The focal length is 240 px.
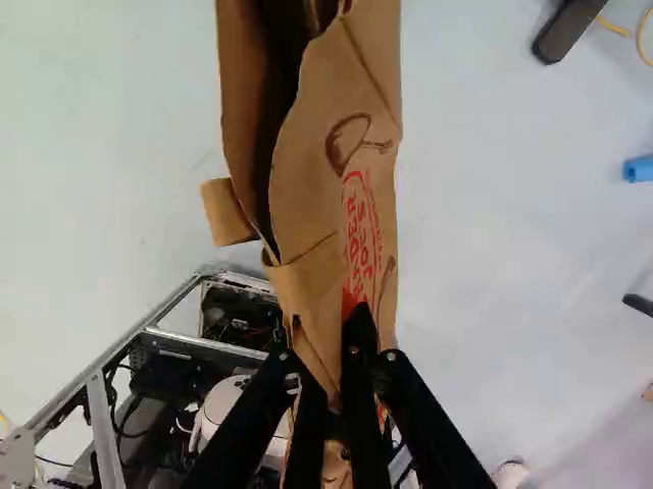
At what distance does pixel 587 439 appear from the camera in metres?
1.065

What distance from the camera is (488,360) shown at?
2.864 ft

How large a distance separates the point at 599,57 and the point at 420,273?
0.647 meters

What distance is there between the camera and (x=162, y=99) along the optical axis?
1.864 ft

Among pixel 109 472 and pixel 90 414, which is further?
pixel 90 414

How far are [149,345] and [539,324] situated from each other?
1.082 metres

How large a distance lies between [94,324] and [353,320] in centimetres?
112.3

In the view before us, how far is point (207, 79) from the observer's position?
0.552 meters

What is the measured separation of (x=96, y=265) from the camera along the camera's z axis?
2.460ft

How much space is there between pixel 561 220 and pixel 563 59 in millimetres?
390

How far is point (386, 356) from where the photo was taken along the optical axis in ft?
0.418

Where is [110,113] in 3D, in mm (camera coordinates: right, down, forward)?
(-553, -346, 582)

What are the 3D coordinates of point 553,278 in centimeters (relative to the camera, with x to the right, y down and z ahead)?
(66.6, 7.4, 73.9)

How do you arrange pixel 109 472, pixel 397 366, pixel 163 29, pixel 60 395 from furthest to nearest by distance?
1. pixel 163 29
2. pixel 60 395
3. pixel 109 472
4. pixel 397 366

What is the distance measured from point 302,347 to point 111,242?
0.888 m

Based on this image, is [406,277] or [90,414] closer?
[90,414]

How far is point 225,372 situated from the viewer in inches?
17.86

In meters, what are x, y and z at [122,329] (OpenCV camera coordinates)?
(-0.749, 0.264, 0.846)

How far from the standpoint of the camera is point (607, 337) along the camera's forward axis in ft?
2.717

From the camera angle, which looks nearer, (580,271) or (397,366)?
(397,366)

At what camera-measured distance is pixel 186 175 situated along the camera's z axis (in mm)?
638

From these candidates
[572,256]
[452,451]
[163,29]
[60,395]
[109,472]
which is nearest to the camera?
[452,451]

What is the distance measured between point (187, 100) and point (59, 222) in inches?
21.77
